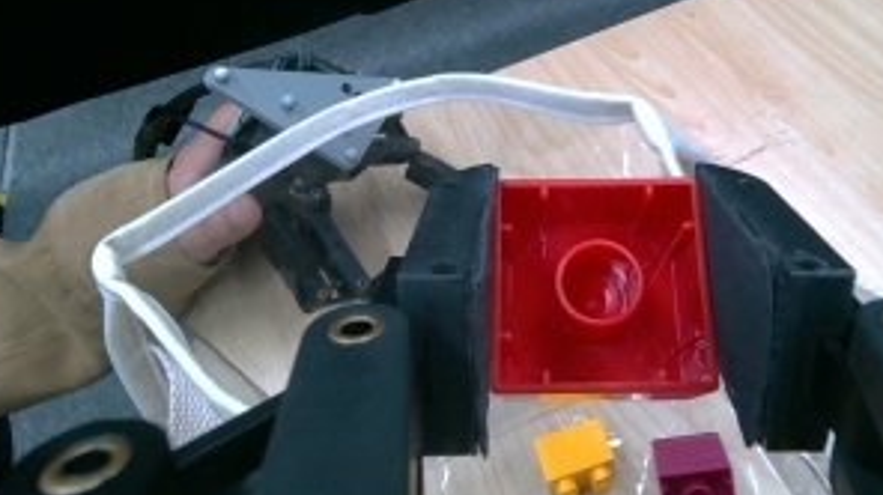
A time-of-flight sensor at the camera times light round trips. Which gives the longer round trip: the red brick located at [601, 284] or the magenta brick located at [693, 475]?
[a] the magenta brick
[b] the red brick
a

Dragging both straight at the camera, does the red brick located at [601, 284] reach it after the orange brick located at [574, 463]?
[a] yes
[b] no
b

